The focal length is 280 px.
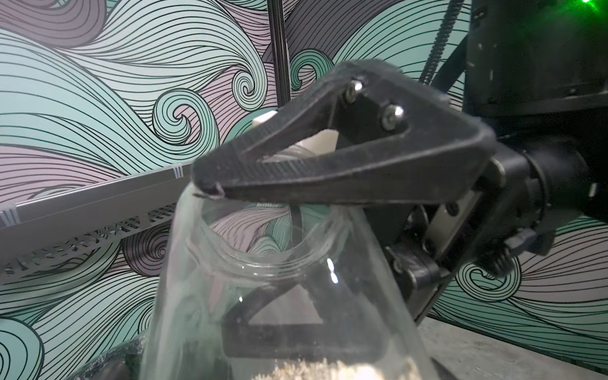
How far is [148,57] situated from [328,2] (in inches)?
17.60

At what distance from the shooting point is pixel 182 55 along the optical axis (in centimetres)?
59.2

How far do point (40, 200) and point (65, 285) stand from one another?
0.528ft

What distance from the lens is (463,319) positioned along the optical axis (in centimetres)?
70.9

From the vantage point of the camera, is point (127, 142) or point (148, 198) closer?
point (148, 198)

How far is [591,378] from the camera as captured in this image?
0.523 meters

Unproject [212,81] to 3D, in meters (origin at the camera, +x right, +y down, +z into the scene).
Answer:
(-0.219, -0.237, 0.655)

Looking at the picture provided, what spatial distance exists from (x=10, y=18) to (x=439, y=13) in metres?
0.736

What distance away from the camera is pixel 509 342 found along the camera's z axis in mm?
660

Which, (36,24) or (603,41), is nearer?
(603,41)

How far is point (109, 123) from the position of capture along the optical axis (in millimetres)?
486

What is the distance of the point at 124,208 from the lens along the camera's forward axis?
376mm

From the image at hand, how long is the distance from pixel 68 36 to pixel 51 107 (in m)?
0.114

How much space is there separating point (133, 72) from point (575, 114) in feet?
1.999

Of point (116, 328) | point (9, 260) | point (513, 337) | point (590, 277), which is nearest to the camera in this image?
point (9, 260)

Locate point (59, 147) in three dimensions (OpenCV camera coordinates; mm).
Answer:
(-410, -67, 427)

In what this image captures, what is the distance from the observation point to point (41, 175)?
0.409 meters

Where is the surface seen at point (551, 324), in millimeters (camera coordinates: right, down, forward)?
(489, 254, 621)

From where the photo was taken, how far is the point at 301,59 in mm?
799

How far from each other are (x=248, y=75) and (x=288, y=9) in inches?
8.25

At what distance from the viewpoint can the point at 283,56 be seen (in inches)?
31.77

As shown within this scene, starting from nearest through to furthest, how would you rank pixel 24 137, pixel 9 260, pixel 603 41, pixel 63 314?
pixel 603 41 → pixel 9 260 → pixel 24 137 → pixel 63 314

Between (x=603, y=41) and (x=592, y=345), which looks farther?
(x=592, y=345)
